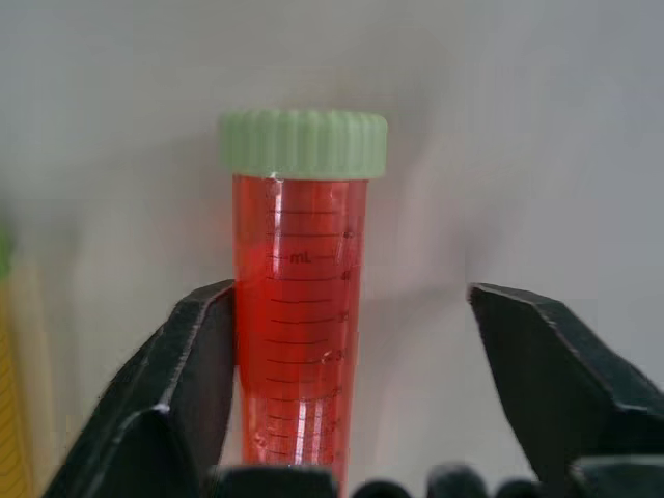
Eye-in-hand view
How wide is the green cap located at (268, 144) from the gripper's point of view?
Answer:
0.013 m
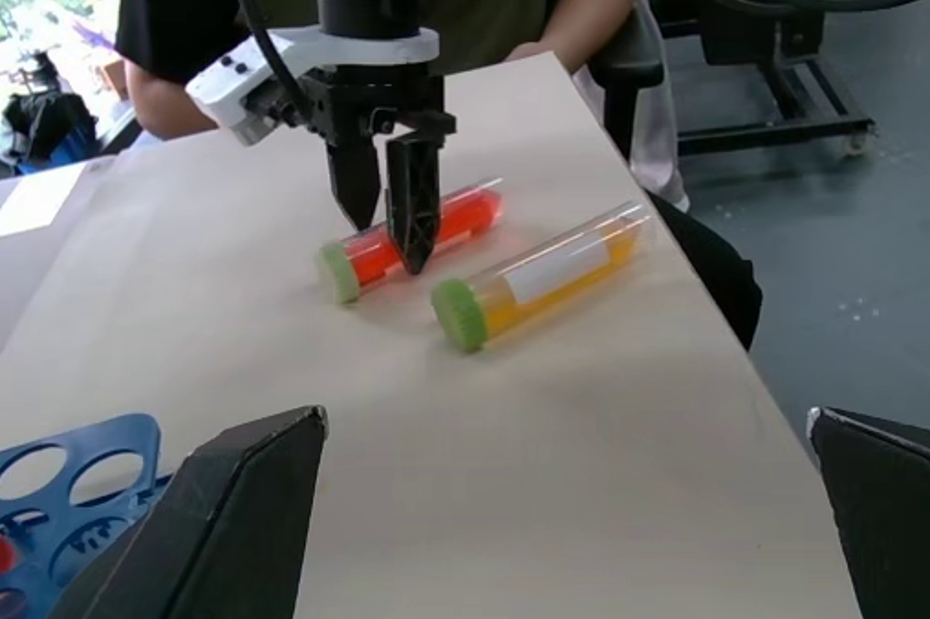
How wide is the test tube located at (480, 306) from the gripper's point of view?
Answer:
0.030 m
